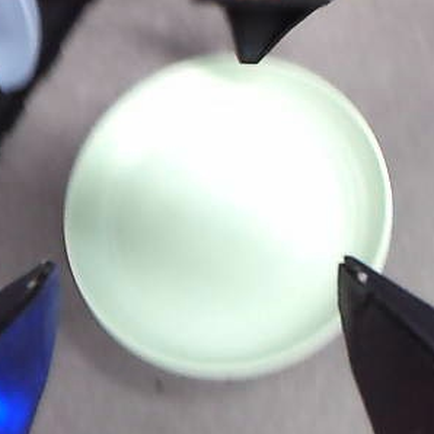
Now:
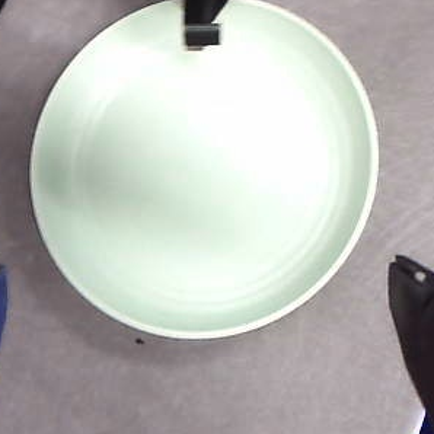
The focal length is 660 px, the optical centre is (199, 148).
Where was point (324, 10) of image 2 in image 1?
[351, 81]
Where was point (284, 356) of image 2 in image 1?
[299, 409]
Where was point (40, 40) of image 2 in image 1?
[86, 96]
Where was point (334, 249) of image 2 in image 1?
hidden
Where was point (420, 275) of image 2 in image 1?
on the gripper
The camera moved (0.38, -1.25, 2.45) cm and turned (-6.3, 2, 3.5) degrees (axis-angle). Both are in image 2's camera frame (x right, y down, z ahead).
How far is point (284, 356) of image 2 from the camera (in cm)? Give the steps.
Match in image 1: (299, 409)
Lens distortion: small
Without the rotation = (299, 409) rotated by (6.3, -2, -3.5) degrees = (285, 322)
Shift in y = 322 − 356 = -34 px
Pixels from centre = 322 − 148 = 174 px
Depth = (focal length × move down − pixels from centre × move ahead) ÷ shift = (660 × (-1.25) − 174 × 2.45) ÷ (-34) = (-825 − 426.3) ÷ (-34) = -1251.3 ÷ (-34) = 36.8 cm
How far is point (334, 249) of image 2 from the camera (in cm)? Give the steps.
Match in image 1: hidden, so can't triangulate
Estimated depth ≈ 36.9 cm
